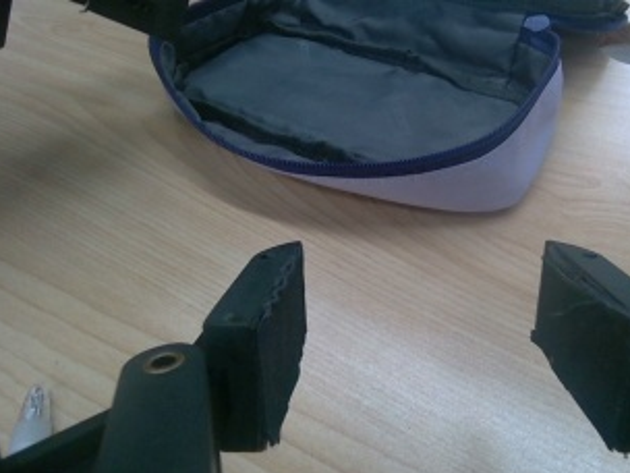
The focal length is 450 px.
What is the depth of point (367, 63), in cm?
27.5
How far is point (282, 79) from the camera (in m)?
0.268
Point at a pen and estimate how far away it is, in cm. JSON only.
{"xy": [36, 403], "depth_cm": 16.3}
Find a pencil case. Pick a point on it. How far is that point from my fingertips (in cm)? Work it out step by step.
Where the fingertips would meet: pixel (420, 283), depth ≈ 11.2 cm
Pencil case: pixel (386, 98), depth ≈ 25.2 cm
Ahead = object depth − fingertip depth = 25.2 − 11.2 = 14.0 cm
Right of the fingertips ≈ -0.7 cm
Down from the fingertips ≈ -9.3 cm
Distance = √(ahead² + right² + down²) = √(14.0² + (-0.7)² + (-9.3)²) = 16.8 cm
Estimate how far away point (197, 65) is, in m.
0.275
